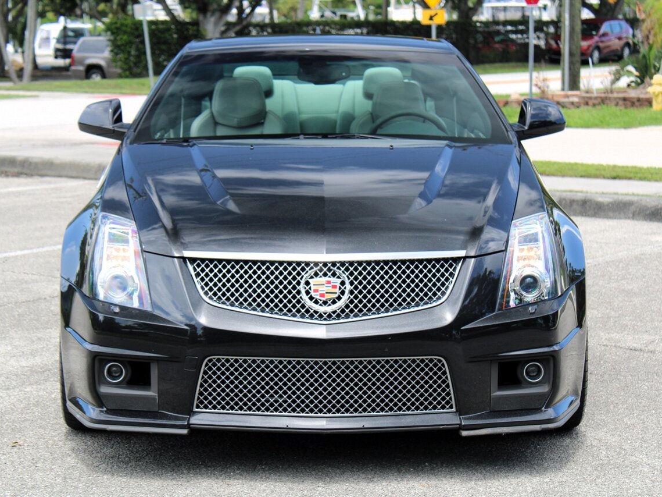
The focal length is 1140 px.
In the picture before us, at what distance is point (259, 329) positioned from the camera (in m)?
3.71

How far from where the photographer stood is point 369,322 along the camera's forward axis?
3.73m

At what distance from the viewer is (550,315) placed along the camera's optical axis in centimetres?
387

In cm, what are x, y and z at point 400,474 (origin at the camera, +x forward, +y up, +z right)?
(400, -79, 24)

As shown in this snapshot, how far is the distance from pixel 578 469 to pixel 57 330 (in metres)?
3.27

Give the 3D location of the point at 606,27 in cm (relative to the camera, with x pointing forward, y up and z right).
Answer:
(4388, 855, 1065)

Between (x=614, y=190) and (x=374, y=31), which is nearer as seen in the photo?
(x=614, y=190)

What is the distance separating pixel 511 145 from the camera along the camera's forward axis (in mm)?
4818

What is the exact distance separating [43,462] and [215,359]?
0.86 metres

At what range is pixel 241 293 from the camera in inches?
148

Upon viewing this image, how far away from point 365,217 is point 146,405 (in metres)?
0.98

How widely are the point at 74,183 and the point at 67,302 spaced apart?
9604 mm

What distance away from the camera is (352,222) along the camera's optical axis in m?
3.91

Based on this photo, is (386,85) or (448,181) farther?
(386,85)

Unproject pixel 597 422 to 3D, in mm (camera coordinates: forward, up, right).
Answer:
(4610, -705, 1081)

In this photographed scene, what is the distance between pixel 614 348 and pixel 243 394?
261 cm

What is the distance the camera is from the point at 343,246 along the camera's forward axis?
380 centimetres

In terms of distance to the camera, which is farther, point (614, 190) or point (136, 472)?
point (614, 190)

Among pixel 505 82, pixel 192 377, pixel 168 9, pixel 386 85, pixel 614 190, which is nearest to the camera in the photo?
pixel 192 377

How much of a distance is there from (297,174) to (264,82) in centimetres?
126

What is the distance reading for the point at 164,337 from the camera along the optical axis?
3761 mm

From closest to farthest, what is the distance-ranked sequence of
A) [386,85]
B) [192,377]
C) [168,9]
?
[192,377] → [386,85] → [168,9]

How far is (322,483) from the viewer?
3897 mm
